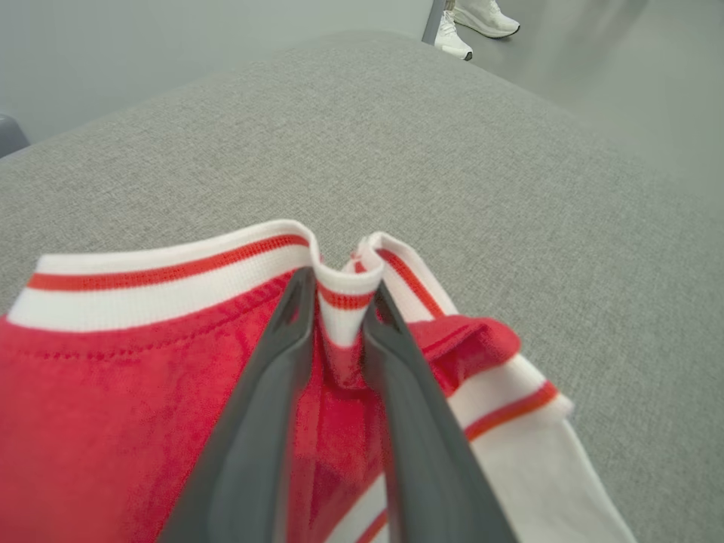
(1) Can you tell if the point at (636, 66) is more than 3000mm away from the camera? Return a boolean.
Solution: false
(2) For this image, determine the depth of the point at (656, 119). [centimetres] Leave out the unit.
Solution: 130.0
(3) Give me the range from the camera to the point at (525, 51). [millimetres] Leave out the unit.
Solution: 1440
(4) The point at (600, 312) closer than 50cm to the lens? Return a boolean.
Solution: true
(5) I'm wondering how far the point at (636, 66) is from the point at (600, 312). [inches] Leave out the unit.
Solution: 73.2
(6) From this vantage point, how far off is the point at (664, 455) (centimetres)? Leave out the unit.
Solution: 17.8
